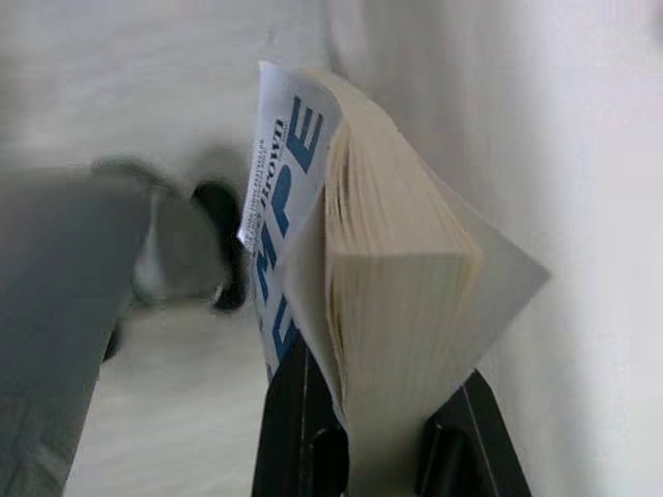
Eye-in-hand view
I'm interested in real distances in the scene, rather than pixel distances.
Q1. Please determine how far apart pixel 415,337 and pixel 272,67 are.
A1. It's about 0.13 m.

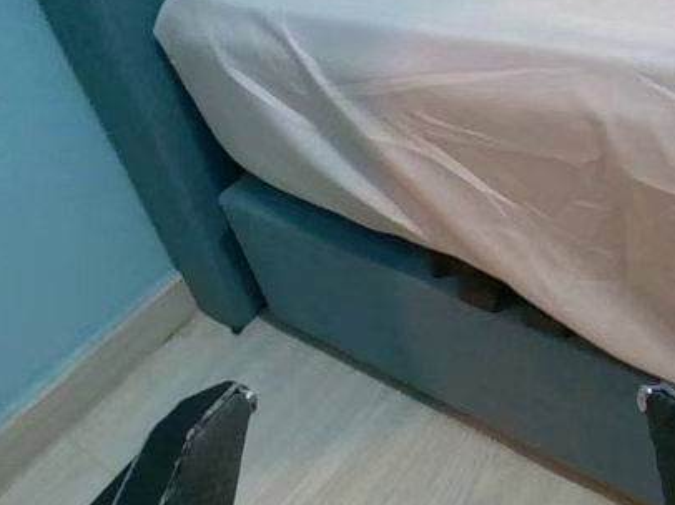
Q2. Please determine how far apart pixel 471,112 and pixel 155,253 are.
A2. It's about 0.52 m.

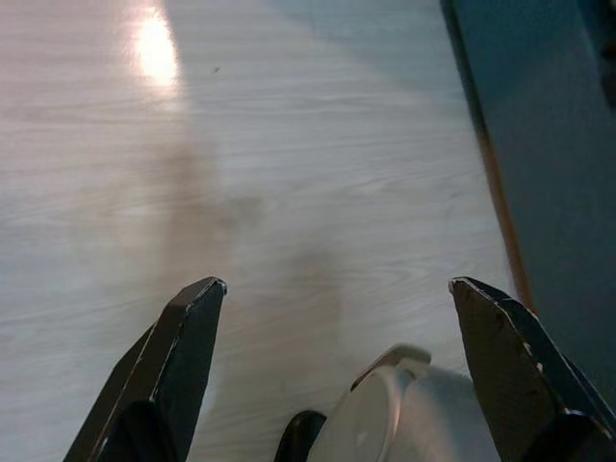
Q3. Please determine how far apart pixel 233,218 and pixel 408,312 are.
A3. It's about 0.28 m.

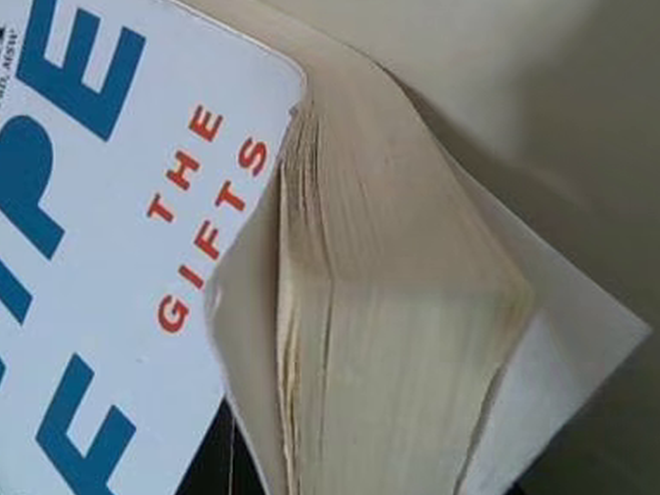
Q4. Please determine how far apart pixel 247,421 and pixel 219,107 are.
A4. It's about 0.06 m.

